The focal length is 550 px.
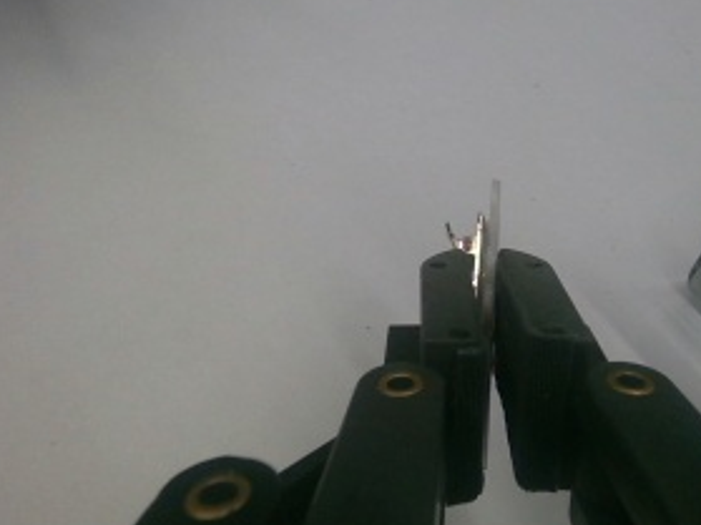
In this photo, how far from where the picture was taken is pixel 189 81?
231 mm

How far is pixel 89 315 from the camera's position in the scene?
0.165m

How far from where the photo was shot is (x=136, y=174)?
0.199 meters

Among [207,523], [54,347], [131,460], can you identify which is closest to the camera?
[207,523]

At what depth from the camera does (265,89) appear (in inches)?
8.89

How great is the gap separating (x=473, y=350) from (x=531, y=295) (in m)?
0.016

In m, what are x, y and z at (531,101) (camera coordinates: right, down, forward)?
(0.073, -0.065, 0.213)

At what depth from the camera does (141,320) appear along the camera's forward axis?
16.2 centimetres

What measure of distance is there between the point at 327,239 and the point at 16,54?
170mm

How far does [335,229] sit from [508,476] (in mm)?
91

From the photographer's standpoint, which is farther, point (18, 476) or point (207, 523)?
point (18, 476)

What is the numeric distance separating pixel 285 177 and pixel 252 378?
75 millimetres

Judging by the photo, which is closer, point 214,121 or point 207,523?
point 207,523

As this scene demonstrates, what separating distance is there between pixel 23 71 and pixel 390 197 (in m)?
0.164

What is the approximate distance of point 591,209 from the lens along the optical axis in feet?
0.579

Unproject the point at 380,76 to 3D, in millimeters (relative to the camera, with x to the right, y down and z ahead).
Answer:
(13, -78, 228)

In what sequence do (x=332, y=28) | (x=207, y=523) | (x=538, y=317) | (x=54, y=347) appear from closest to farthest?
(x=207, y=523) < (x=538, y=317) < (x=54, y=347) < (x=332, y=28)

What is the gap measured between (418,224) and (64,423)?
0.111 meters

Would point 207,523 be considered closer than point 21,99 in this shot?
Yes

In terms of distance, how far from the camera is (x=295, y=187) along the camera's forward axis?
191 millimetres

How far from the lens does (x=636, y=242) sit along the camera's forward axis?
0.167 m

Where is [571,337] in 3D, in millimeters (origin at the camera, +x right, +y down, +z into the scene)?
(29, 10, 70)

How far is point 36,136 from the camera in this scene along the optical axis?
0.213 m
